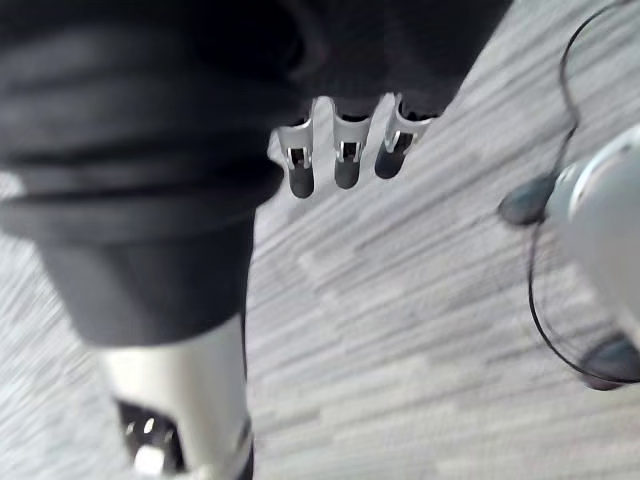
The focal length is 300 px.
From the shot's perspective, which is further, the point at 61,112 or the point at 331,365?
the point at 331,365

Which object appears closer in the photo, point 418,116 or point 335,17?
point 335,17

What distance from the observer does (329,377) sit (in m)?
0.701

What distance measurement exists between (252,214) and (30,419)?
2165 mm

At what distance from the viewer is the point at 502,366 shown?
0.550 metres

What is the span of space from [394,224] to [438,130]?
180 millimetres

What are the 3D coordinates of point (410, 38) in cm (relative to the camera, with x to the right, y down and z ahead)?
(2.0, -4.4, 6.2)

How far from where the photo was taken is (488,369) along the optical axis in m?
0.560

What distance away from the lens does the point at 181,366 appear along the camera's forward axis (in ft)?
0.250

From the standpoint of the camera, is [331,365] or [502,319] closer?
[502,319]

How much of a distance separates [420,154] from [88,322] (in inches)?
22.49

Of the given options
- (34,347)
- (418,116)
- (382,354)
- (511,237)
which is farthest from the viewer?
(34,347)

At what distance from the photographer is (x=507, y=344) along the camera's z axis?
54.0 cm

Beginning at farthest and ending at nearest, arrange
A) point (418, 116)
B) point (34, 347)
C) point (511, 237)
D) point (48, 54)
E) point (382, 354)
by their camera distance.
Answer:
point (34, 347), point (382, 354), point (511, 237), point (418, 116), point (48, 54)

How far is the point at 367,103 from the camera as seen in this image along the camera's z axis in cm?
10.2

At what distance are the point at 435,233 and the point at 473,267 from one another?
88mm

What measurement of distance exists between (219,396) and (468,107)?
0.587 metres

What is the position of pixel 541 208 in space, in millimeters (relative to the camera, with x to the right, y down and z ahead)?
(360, -68, 475)

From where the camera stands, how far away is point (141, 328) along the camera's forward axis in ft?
0.227

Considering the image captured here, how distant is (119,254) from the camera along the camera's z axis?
57 millimetres

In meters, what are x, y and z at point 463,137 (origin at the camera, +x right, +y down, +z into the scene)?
(0.258, -0.196, 0.518)

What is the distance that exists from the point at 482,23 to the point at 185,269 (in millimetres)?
79

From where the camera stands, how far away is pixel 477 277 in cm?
53.9
